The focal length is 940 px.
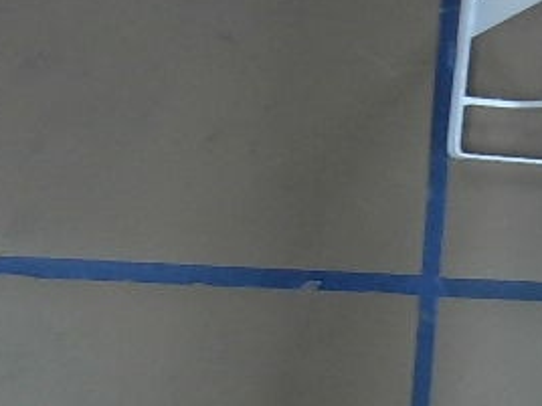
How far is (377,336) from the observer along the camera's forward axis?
1.546 feet

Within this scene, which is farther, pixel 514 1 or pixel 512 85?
pixel 512 85

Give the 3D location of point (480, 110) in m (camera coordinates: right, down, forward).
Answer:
(0.104, -0.046, 0.473)

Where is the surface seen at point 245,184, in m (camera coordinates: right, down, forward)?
(-0.012, -0.009, 0.465)

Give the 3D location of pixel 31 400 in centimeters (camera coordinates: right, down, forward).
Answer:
(-11.8, 9.7, 45.5)

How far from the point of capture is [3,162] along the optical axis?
45.4cm

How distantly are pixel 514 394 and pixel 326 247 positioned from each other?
0.125 metres

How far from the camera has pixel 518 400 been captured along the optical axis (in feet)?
1.570

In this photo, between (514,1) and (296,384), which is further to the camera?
(296,384)

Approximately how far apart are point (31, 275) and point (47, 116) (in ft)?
0.251

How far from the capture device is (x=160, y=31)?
0.461m

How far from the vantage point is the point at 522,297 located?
0.478 meters

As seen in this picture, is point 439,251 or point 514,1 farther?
point 439,251

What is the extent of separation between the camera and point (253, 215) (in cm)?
46.5

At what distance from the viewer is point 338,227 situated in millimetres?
469

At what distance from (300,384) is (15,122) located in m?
0.188

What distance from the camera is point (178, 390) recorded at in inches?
18.17

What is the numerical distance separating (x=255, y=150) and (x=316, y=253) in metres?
0.059

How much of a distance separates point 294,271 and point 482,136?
11.5cm

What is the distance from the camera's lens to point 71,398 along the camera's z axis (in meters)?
0.456

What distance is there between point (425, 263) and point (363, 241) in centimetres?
3.4
